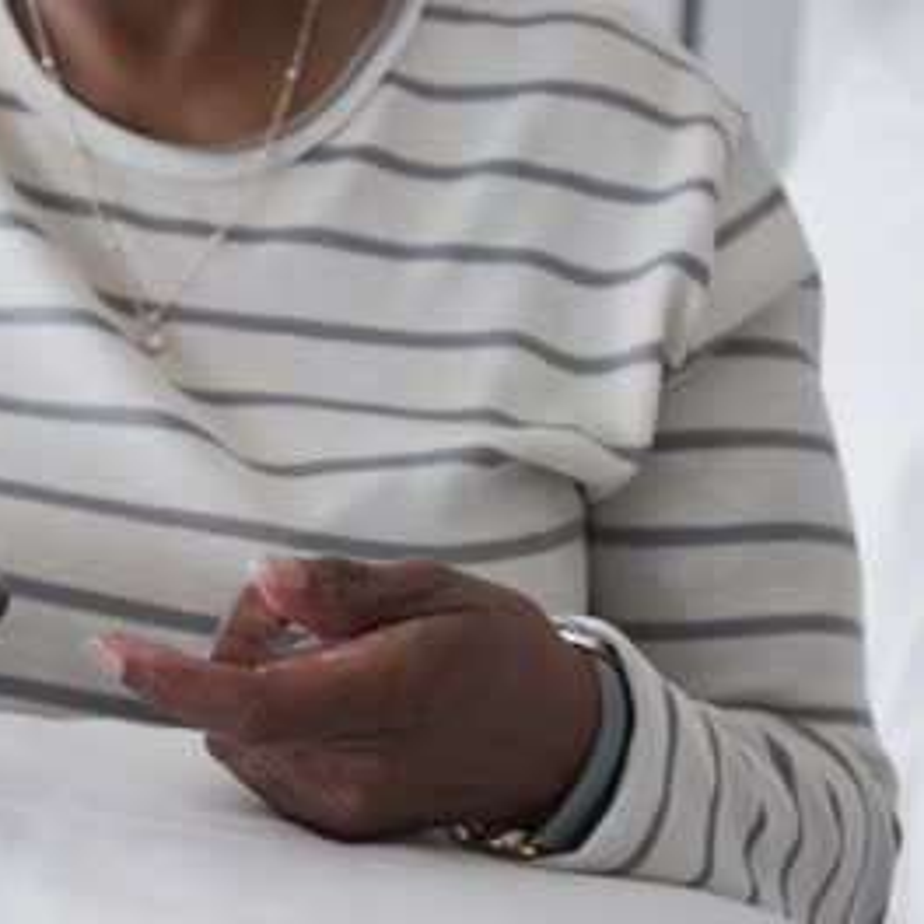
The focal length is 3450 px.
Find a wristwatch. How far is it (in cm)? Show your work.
Location: (586, 778)
Opposite edges: (526, 855), (621, 659)
Span in the image = sqrt((621 - 526)^2 + (855 - 659)^2) = 218 px
Actual span ≈ 7.2 cm
Depth = focal length * actual span / span in the image = 3450 * 7.2 / 218 = 113.9 cm
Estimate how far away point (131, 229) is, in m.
1.361
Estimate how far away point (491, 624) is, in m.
1.112
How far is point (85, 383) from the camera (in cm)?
131.6
